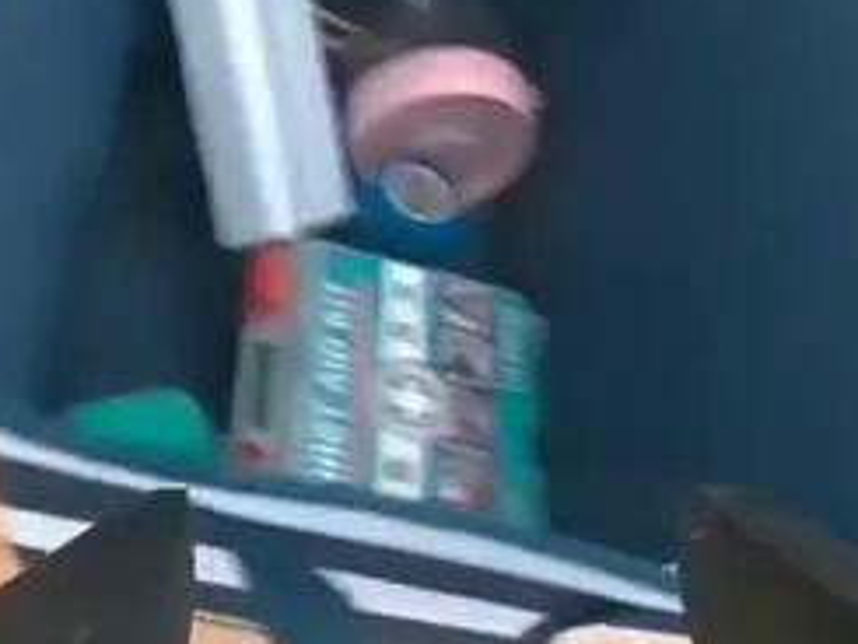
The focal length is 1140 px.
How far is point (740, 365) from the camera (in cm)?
39.4
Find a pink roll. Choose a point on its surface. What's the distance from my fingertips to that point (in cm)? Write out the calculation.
Where the fingertips would meet: pixel (439, 526), depth ≈ 10.9 cm
Pink roll: pixel (446, 99), depth ≈ 51.1 cm
Ahead = object depth - fingertip depth = 51.1 - 10.9 = 40.2 cm
Right of the fingertips ≈ 4.2 cm
Down from the fingertips ≈ -12.4 cm
Total distance = √(ahead² + right² + down²) = √(40.2² + 4.2² + (-12.4)²) = 42.3 cm
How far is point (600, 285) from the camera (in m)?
0.48
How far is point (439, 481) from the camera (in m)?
0.46
